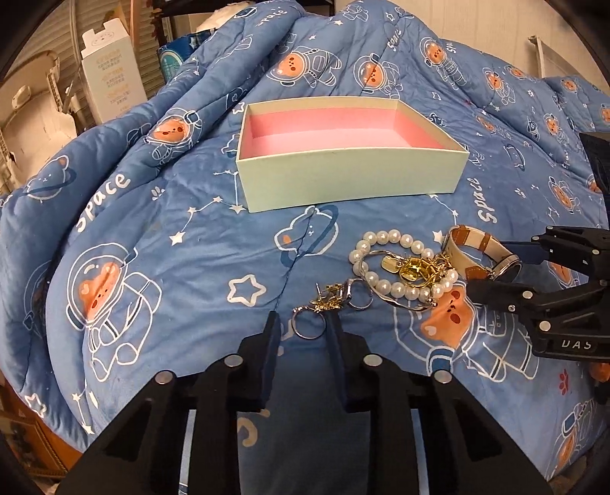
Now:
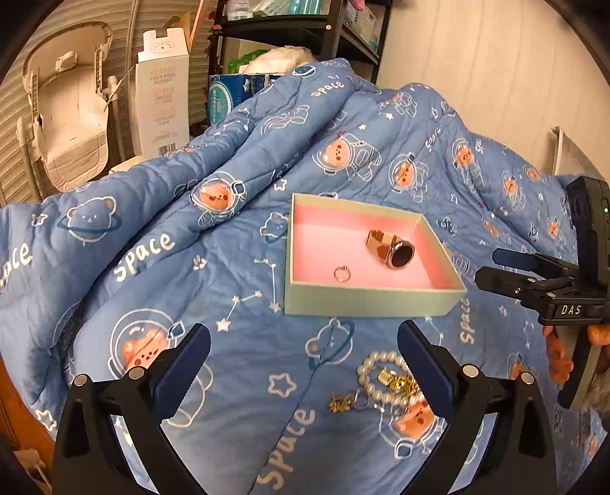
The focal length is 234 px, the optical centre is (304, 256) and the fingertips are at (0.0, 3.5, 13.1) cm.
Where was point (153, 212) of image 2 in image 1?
[109, 161]
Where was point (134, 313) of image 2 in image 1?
[88, 252]
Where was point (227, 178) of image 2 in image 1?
[179, 112]
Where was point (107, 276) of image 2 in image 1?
[71, 232]
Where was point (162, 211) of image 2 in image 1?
[120, 160]
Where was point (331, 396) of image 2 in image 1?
[317, 294]
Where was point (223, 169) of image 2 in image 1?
[174, 106]
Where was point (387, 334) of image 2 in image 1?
[382, 214]
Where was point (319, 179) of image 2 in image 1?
[278, 93]
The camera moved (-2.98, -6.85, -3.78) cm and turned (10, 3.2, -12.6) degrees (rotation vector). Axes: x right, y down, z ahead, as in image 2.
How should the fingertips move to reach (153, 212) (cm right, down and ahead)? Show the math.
In image 1: (109, 161)
Lens distortion: too large to triangulate
Depth ≈ 21.2 cm
Right of the camera ≈ -16.3 cm
Down from the camera ≈ -4.8 cm
Offset = (right, down, depth) - fingertips = (-16.3, -4.8, 21.2) - (0.0, 3.5, 13.1) = (-16.3, -8.3, 8.1) cm
Between the fingers? no
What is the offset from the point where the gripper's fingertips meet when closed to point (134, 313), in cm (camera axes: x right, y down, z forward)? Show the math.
In image 1: (88, 252)
Lens distortion: too large to triangulate
Depth ≈ 15.6 cm
Right of the camera ≈ -14.5 cm
Down from the camera ≈ 4.9 cm
Offset = (right, down, depth) - fingertips = (-14.5, 4.9, 15.6) - (0.0, 3.5, 13.1) = (-14.5, 1.4, 2.5) cm
Between the fingers? no
